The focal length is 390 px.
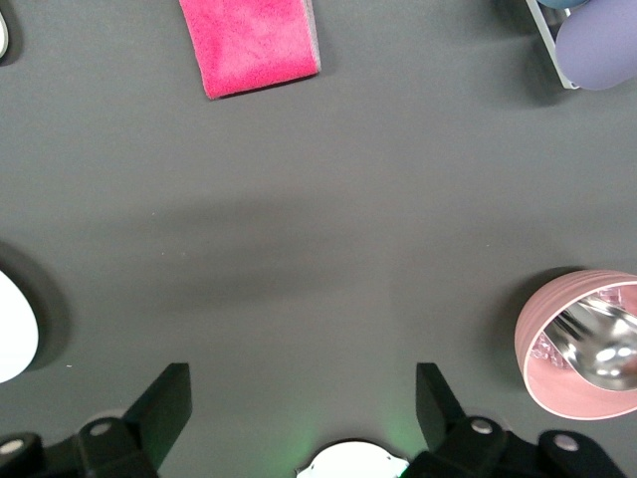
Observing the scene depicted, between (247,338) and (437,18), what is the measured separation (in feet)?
1.448

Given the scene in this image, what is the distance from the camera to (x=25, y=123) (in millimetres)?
418

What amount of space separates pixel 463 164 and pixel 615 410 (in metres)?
0.354

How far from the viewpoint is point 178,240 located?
0.472 metres

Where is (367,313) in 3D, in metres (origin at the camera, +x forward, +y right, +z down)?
(0.513, 0.061, 0.097)

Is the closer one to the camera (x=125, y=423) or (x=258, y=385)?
(x=125, y=423)

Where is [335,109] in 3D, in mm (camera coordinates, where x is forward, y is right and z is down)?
(413, 15, -141)

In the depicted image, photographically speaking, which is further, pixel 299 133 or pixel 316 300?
pixel 316 300

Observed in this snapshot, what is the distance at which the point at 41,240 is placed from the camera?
47.2cm

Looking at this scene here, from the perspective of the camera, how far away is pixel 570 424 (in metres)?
0.589

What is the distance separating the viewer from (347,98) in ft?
1.341

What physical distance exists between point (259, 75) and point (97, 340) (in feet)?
1.374

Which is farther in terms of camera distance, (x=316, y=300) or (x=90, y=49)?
(x=316, y=300)

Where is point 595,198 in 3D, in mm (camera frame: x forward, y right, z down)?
(451, 324, -49)

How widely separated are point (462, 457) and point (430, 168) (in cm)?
38.2

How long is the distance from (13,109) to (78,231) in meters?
0.146

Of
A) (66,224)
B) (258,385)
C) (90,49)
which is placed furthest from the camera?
(258,385)

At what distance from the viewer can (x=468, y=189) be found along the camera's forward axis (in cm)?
44.8

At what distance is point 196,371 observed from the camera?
21.66 inches

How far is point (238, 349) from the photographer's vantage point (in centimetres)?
53.5

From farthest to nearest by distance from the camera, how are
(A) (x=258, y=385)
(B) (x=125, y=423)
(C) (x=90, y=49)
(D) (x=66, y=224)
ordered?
(A) (x=258, y=385), (D) (x=66, y=224), (C) (x=90, y=49), (B) (x=125, y=423)

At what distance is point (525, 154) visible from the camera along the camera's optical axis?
1.417 ft

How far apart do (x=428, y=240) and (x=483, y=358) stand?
204 mm
